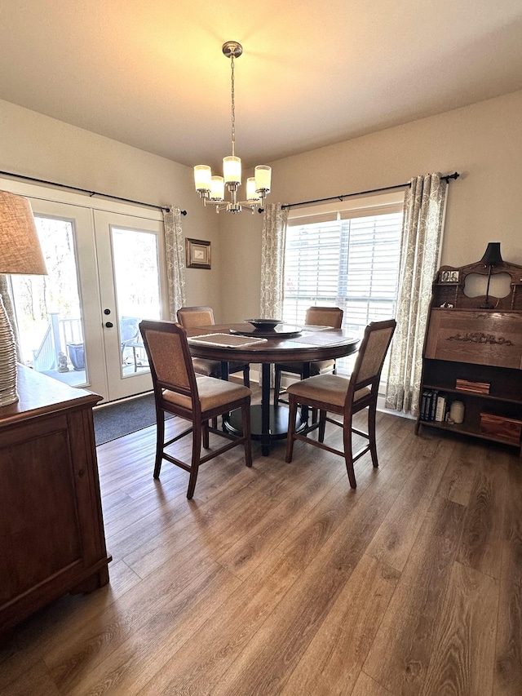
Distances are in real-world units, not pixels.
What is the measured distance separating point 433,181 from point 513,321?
1.34 metres

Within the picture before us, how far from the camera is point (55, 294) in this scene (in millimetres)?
2984

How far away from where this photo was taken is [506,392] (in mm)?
2641

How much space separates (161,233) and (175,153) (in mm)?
877

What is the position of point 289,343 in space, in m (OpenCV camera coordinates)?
(0.19, -0.03, 2.12)

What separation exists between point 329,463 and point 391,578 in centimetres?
93

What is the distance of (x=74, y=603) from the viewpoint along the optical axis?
1.27m

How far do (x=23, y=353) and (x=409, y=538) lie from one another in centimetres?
323

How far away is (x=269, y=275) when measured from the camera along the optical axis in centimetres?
392

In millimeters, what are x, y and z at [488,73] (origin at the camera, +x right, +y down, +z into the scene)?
(1594, -1916, 2256)

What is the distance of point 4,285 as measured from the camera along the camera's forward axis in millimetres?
2551

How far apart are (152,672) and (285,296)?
346 cm

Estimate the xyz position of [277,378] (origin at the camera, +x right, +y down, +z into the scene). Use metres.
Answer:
(0.16, 0.29, 3.10)

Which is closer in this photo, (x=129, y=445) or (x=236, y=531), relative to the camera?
(x=236, y=531)

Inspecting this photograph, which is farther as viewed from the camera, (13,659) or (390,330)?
(390,330)

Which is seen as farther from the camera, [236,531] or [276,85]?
[276,85]

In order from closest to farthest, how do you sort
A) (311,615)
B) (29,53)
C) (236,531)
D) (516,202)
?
(311,615) → (236,531) → (29,53) → (516,202)

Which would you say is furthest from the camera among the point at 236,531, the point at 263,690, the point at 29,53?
the point at 29,53

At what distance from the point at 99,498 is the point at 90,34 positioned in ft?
8.40

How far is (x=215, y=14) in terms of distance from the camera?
5.87 ft

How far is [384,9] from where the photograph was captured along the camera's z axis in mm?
1744

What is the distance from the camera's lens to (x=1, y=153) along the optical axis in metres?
2.58

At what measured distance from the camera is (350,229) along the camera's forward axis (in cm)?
339
